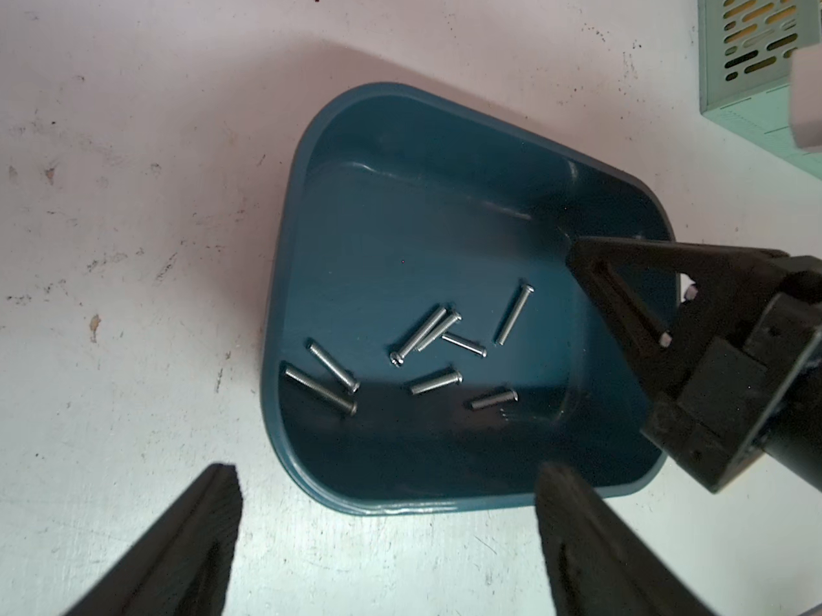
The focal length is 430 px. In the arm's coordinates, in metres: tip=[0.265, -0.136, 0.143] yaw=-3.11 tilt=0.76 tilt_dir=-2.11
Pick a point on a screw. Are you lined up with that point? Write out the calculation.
Screw: pixel (429, 324)
Going straight down, the gripper lands at: (259, 393)
Error right in the image ≈ 0.095 m
Error up in the image ≈ 0.030 m
Image right, in the arm's axes = (cos(yaw), sin(yaw)) = (cos(-3.11), sin(-3.11)) = (-1.000, -0.032)
Image up, in the arm's axes = (-sin(yaw), cos(yaw)) = (0.032, -1.000)
Move = error right × image right + error up × image up = 0.095 × (-1.000, -0.032) + 0.030 × (0.032, -1.000) = (-0.094, -0.033) m
Target = tip + move = (0.265, -0.136) + (-0.094, -0.033) = (0.171, -0.169) m
Distance to move = √((-0.094)² + (-0.033)²) = 0.100 m
Lined up (within 0.02 m)? 0.100 ≥ 0.02, so no
